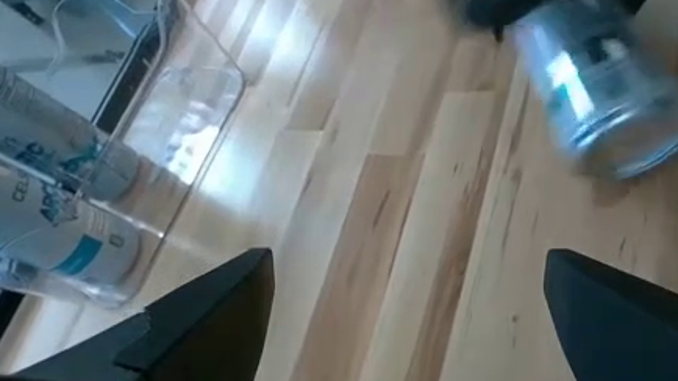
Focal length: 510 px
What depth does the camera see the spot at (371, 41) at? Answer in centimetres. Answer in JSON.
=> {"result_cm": 39.1}
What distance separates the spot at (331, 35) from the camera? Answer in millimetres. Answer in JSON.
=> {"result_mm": 420}
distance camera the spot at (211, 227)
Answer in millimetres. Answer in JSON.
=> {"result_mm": 388}
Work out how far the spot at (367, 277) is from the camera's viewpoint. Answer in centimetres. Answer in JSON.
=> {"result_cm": 29.7}
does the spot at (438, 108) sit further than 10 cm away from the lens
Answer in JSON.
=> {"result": true}
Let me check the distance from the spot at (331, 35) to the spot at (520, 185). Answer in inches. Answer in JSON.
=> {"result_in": 8.7}
